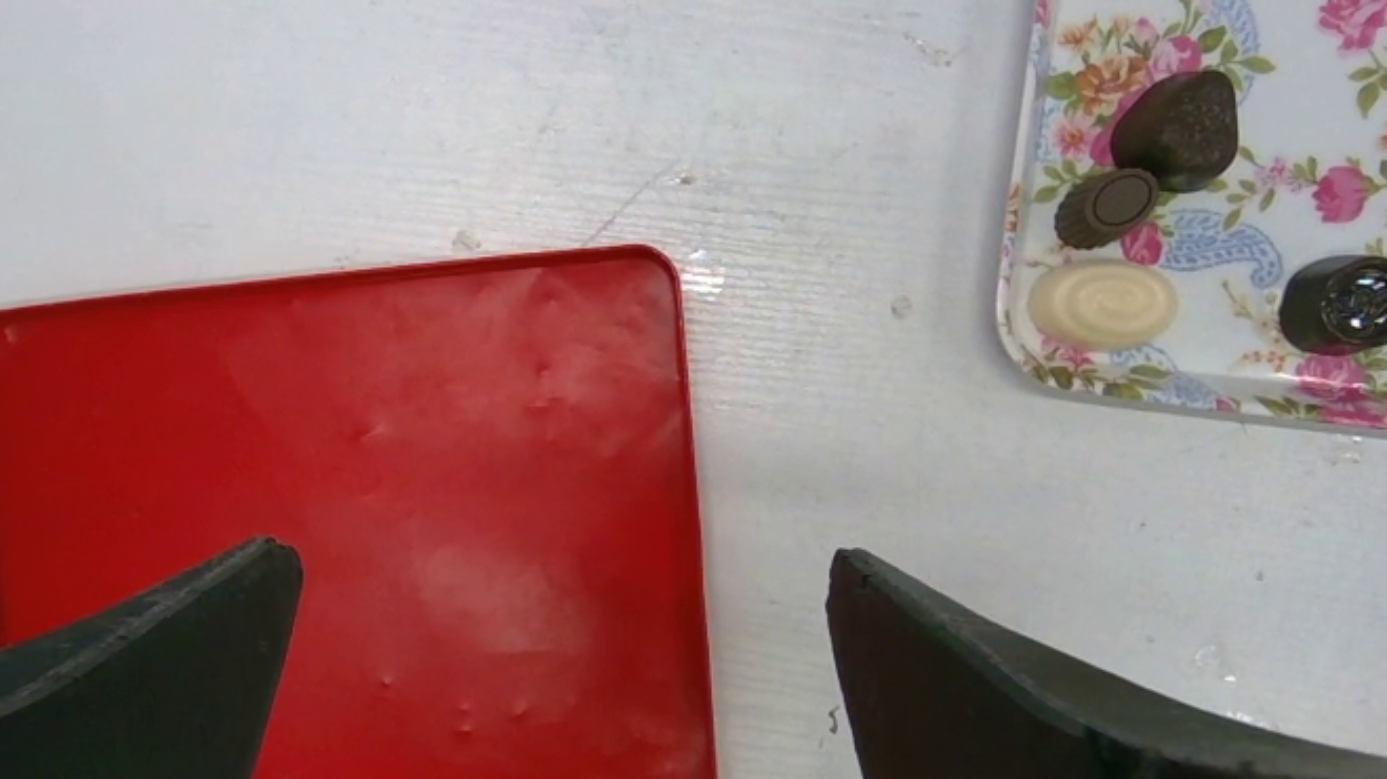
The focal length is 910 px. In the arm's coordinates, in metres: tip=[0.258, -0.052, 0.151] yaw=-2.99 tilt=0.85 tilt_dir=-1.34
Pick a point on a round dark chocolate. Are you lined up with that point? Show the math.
Round dark chocolate: at (1352, 293)
Going straight down, the gripper lands at: (621, 497)
Offset right in the picture ≈ 0.201 m
Offset up in the picture ≈ 0.059 m
Picture right, in the arm's axes = (cos(yaw), sin(yaw)) = (cos(-2.99), sin(-2.99)) = (-0.989, -0.151)
Picture up, in the arm's axes = (-sin(yaw), cos(yaw)) = (0.151, -0.989)
Move = offset right × picture right + offset up × picture up = 0.201 × (-0.989, -0.151) + 0.059 × (0.151, -0.989) = (-0.190, -0.089) m
Goal = tip + move = (0.258, -0.052) + (-0.190, -0.089) = (0.068, -0.141) m
Distance to move = √((-0.190)² + (-0.089)²) = 0.210 m
Lined up (within 0.02 m)? 0.210 ≥ 0.02, so no
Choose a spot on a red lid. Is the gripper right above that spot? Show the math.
Red lid: at (424, 420)
Going straight down, the gripper lands at: (621, 497)
Offset right in the picture ≈ -0.065 m
Offset up in the picture ≈ 0.024 m
Picture right, in the arm's axes = (cos(yaw), sin(yaw)) = (cos(-2.99), sin(-2.99)) = (-0.989, -0.151)
Picture up, in the arm's axes = (-sin(yaw), cos(yaw)) = (0.151, -0.989)
Move = offset right × picture right + offset up × picture up = -0.065 × (-0.989, -0.151) + 0.024 × (0.151, -0.989) = (0.068, -0.014) m
Goal = tip + move = (0.258, -0.052) + (0.068, -0.014) = (0.326, -0.066) m
Distance to move = √(0.068² + (-0.014)²) = 0.069 m
Lined up (within 0.02 m)? 0.069 ≥ 0.02, so no
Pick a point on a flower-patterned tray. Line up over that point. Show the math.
Flower-patterned tray: at (1339, 28)
Going straight down, the gripper lands at: (621, 497)
Offset right in the picture ≈ 0.204 m
Offset up in the picture ≈ 0.135 m
Picture right, in the arm's axes = (cos(yaw), sin(yaw)) = (cos(-2.99), sin(-2.99)) = (-0.989, -0.151)
Picture up, in the arm's axes = (-sin(yaw), cos(yaw)) = (0.151, -0.989)
Move = offset right × picture right + offset up × picture up = 0.204 × (-0.989, -0.151) + 0.135 × (0.151, -0.989) = (-0.181, -0.164) m
Goal = tip + move = (0.258, -0.052) + (-0.181, -0.164) = (0.077, -0.216) m
Distance to move = √((-0.181)² + (-0.164)²) = 0.244 m
Lined up before the move (within 0.02 m)? 0.244 ≥ 0.02, so no
